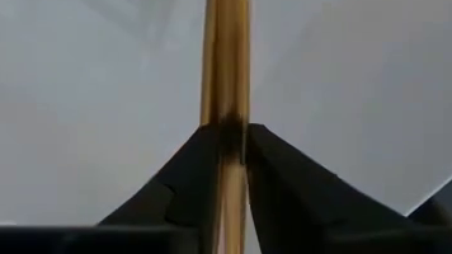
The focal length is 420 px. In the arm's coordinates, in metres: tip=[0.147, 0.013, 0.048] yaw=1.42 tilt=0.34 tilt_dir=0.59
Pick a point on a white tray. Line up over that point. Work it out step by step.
White tray: pixel (22, 41)
Where the gripper would land: (185, 23)
Gap right in the image: about -0.061 m
Gap up in the image: about 0.001 m
Image right, in the arm's axes = (cos(yaw), sin(yaw)) = (cos(1.42), sin(1.42)) = (0.150, 0.989)
Image up, in the arm's axes = (-sin(yaw), cos(yaw)) = (-0.989, 0.150)
Move = gap right * image right + gap up * image up = -0.061 * (0.150, 0.989) + 0.001 * (-0.989, 0.150) = (-0.010, -0.060) m
Goal = tip + move = (0.147, 0.013) + (-0.010, -0.060) = (0.137, -0.047) m
Length of the move = sqrt((-0.010)^2 + (-0.060)^2) = 0.061 m
Lined up already (within 0.02 m)? 0.061 >= 0.02, so no
